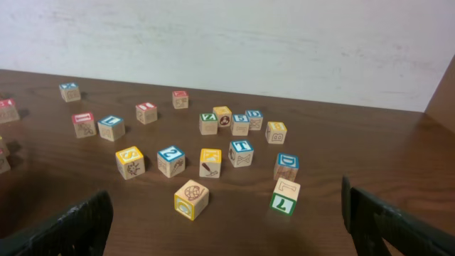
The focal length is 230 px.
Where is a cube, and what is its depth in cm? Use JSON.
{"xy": [171, 156], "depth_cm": 32.5}
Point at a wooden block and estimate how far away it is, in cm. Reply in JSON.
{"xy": [192, 195], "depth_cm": 27.1}
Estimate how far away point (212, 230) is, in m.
0.269
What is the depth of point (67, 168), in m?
0.326
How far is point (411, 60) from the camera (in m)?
0.567
